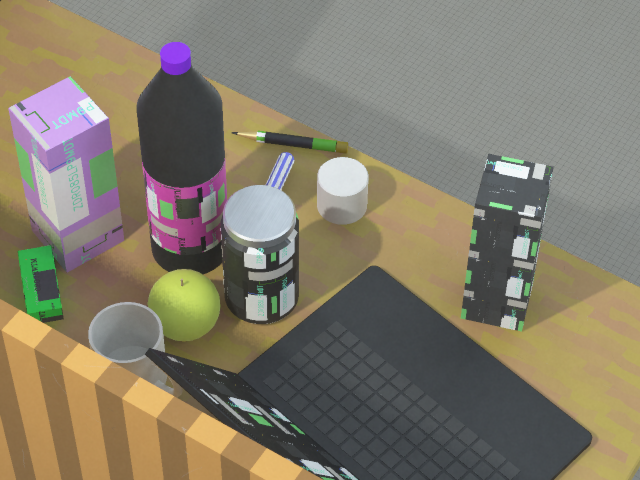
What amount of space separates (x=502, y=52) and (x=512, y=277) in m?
1.663

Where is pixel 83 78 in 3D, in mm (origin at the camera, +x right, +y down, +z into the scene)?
(-287, -196, 2139)

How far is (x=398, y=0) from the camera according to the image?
11.600 ft

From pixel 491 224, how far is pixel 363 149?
59.73 inches

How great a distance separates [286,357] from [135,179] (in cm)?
31.2

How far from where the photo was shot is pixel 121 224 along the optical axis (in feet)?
6.436

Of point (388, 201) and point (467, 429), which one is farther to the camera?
point (388, 201)

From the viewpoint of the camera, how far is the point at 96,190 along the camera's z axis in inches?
74.46

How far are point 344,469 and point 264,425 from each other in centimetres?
11.4

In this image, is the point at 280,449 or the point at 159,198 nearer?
the point at 280,449

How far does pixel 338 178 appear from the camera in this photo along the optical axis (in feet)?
6.484

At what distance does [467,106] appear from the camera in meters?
3.362

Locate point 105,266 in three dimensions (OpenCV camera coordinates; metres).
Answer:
(-0.239, 0.030, 1.964)

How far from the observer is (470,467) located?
179.5cm

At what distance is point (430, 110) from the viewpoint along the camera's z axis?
3354 millimetres

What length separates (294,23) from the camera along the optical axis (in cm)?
349.3

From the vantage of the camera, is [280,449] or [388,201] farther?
[388,201]
